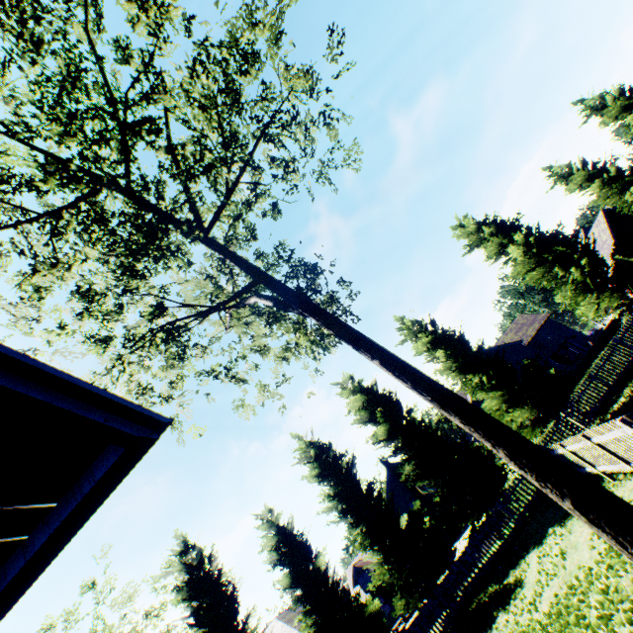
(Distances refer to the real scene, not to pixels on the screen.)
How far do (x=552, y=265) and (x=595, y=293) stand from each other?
3.01 metres

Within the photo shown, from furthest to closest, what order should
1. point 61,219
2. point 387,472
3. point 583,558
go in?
point 387,472, point 61,219, point 583,558

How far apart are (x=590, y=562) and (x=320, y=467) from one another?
15178 millimetres

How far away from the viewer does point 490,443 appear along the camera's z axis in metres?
7.02

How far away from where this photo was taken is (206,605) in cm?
1852

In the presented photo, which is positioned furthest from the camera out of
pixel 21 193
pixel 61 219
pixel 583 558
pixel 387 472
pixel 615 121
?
pixel 387 472

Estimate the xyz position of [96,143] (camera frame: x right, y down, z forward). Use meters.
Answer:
(-7.21, -5.65, 10.37)

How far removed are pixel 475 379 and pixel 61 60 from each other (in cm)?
2420

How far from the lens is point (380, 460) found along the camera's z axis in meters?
44.8

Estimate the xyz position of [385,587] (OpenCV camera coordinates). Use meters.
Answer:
(3.53, 13.89, 16.25)

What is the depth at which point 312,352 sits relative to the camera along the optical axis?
537 inches

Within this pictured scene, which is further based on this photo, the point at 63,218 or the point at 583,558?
the point at 63,218

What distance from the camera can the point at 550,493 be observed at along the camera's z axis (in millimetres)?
6312

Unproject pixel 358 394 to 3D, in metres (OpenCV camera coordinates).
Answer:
(2.72, 5.03, 20.50)

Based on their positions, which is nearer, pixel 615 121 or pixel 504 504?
pixel 504 504

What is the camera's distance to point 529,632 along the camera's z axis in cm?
739

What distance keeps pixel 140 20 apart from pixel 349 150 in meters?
8.17

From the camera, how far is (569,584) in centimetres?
710

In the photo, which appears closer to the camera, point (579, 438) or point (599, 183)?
point (579, 438)

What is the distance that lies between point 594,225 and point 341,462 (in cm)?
4098

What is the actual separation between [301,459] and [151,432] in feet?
70.8

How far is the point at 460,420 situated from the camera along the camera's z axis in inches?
292

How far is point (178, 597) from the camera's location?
1922 cm
